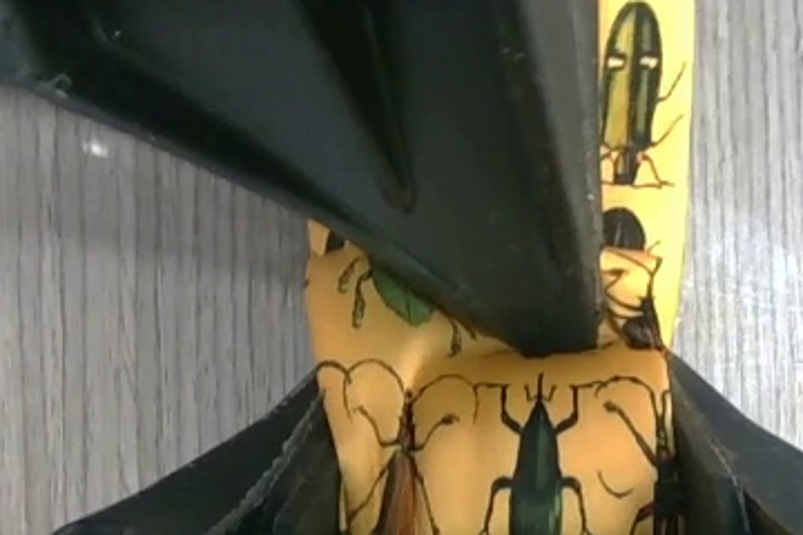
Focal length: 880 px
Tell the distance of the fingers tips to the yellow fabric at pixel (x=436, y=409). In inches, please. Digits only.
1.6
